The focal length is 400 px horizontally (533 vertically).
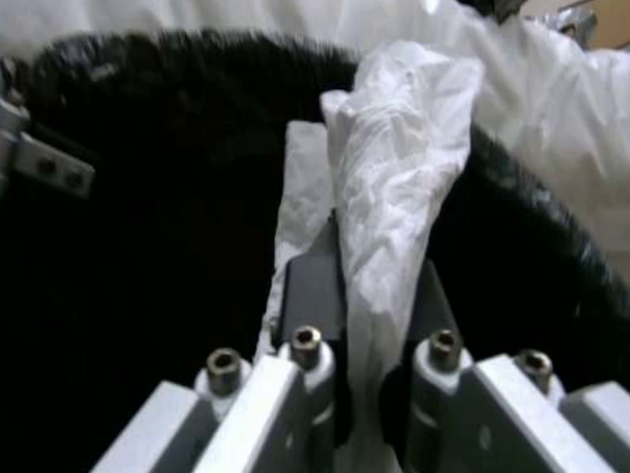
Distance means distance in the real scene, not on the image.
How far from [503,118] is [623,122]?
0.10 metres

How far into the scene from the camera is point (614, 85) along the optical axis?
34.7cm

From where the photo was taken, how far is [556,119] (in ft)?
1.15

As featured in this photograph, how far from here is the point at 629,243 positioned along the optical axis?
419mm

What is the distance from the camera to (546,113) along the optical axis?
14.00 inches

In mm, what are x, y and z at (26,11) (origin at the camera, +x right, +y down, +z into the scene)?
(-204, -119, 293)

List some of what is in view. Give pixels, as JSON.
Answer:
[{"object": "crumpled white tissue", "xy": [390, 177]}]

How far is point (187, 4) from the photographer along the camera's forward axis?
0.30m

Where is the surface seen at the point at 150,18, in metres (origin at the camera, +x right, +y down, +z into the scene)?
(-0.121, -0.120, 0.302)

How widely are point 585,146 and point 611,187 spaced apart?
0.05 meters

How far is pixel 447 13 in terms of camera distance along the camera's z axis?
15.70 inches

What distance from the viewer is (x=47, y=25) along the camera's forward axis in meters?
0.30

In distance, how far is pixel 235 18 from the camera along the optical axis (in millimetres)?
306

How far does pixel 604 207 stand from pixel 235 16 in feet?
1.22

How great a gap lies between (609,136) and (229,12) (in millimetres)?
341
